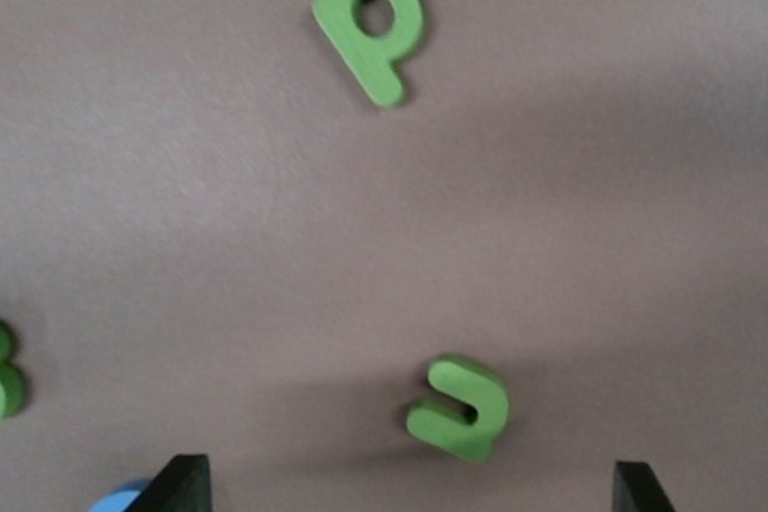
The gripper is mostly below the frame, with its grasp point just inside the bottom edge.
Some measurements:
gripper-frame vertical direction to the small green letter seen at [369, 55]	up
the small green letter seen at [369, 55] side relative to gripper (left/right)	left
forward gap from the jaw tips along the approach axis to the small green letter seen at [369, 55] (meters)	0.017
